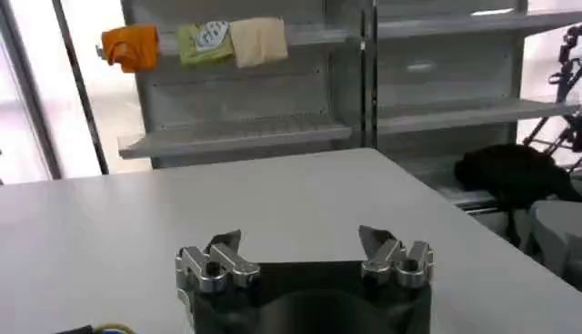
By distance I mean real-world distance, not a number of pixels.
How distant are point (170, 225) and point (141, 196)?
146 mm

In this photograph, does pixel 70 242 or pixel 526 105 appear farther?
pixel 526 105

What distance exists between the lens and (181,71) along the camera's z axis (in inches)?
56.03

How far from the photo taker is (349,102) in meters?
1.232

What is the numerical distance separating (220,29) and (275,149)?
2.041 feet

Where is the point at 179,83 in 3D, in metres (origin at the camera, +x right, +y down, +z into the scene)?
(-0.552, -0.431, 1.440)

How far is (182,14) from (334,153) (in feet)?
3.839

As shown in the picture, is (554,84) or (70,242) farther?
(554,84)

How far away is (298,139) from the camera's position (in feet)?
3.915

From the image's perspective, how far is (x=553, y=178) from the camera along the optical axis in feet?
3.651

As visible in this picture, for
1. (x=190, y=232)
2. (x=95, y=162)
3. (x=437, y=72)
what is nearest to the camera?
(x=190, y=232)

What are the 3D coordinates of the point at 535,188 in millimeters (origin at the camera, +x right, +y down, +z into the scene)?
(904, 59, 1118)

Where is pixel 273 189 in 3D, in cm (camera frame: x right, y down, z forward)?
(-3.4, 2.7, 48.9)

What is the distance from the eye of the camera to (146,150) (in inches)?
45.21

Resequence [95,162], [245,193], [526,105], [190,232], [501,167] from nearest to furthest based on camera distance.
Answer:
[190,232] → [245,193] → [501,167] → [526,105] → [95,162]

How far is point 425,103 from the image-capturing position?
5.117 ft

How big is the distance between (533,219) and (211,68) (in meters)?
1.415

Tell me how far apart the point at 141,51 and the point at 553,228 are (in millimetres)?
1456

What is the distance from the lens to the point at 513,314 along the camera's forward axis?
8.51 inches

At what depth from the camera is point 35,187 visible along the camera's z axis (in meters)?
0.602

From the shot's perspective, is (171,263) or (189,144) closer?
(171,263)

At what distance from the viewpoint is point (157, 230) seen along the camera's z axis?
0.384m

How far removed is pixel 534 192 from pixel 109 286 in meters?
1.367
